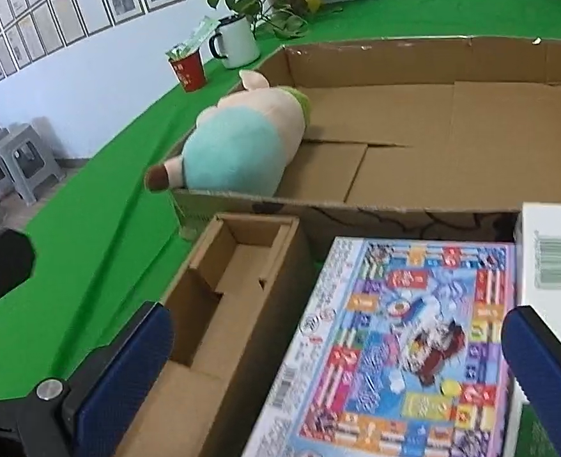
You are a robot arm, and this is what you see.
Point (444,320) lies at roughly 19.6cm from the camera.
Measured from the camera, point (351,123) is 47.2cm away.
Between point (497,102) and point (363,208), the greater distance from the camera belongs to point (497,102).
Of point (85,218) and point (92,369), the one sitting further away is point (85,218).
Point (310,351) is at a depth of 21.5cm.
